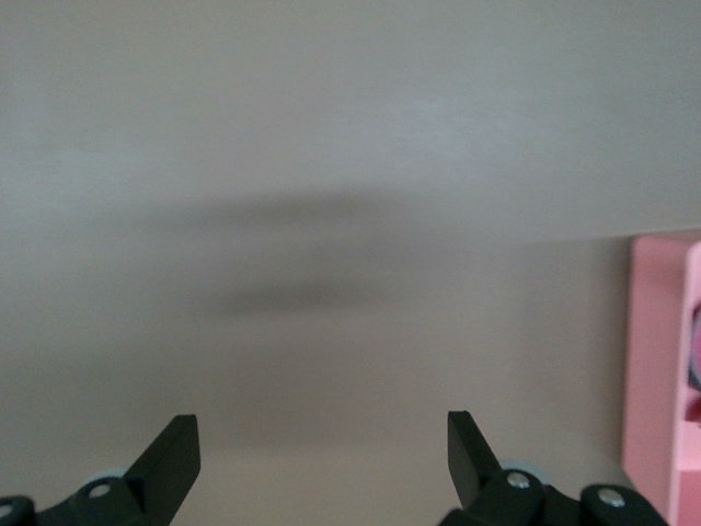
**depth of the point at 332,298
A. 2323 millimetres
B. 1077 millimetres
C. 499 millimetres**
C.

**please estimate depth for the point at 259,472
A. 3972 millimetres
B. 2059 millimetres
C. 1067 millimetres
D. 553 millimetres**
D.

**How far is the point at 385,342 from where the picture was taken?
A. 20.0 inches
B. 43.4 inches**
A.

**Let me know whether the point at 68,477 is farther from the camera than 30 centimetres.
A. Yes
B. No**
A.

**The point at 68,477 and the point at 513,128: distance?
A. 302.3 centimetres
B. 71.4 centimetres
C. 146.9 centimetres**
B.

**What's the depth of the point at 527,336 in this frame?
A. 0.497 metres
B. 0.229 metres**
A.

